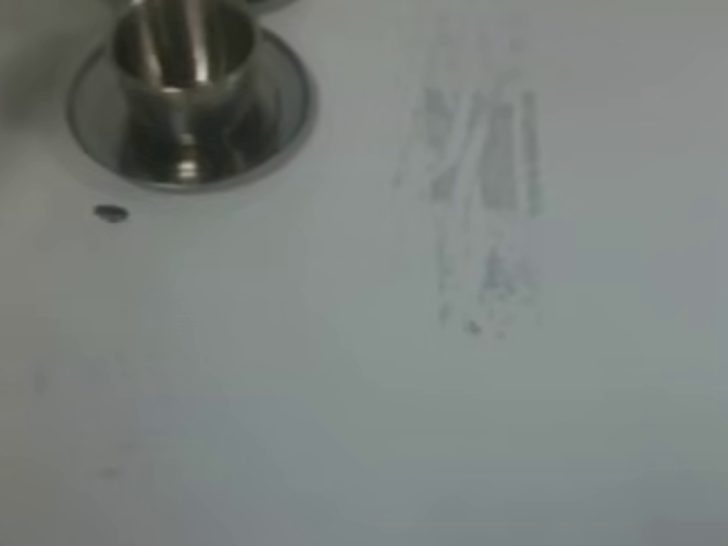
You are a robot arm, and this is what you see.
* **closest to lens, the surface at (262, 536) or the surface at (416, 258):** surface at (262, 536)
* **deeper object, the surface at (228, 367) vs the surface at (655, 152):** surface at (655, 152)
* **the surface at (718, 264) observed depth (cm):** 46
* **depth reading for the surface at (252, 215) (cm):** 47
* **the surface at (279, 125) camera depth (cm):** 49
